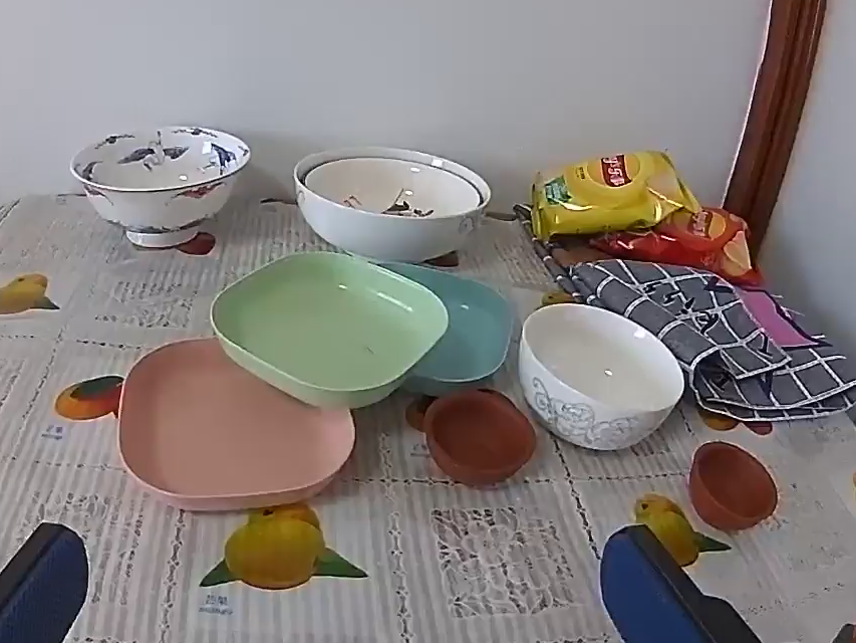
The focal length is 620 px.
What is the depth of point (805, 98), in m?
0.607
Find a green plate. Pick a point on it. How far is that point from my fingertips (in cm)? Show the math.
Where the fingertips would meet: at (343, 516), depth ≈ 13.1 cm
Green plate: at (335, 329), depth ≈ 43.9 cm
Ahead = object depth − fingertip depth = 43.9 − 13.1 = 30.8 cm
Right of the fingertips ≈ -0.6 cm
Down from the fingertips ≈ -5.3 cm
Distance = √(ahead² + right² + down²) = √(30.8² + (-0.6)² + (-5.3)²) = 31.3 cm
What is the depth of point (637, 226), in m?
0.601
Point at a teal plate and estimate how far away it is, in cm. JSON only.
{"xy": [475, 342], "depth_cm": 49.0}
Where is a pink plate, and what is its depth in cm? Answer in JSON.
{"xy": [213, 437], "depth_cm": 38.9}
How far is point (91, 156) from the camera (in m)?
0.584
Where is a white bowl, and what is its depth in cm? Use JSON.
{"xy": [597, 378], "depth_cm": 43.9}
